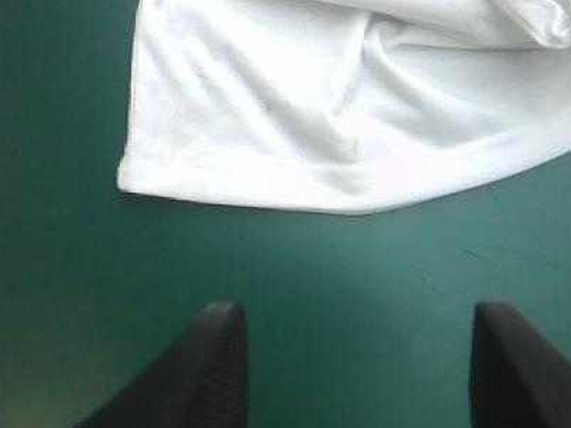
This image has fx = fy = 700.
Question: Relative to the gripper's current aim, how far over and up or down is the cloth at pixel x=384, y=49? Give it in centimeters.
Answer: right 1.3 centimetres / up 0.4 centimetres

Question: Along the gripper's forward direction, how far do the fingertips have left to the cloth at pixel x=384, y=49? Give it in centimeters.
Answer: 24.1 centimetres

